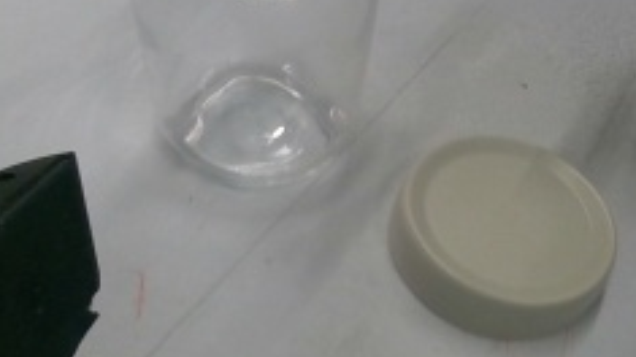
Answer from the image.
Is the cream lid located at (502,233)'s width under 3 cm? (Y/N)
N.
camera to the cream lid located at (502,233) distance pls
Approximately 0.215 m.
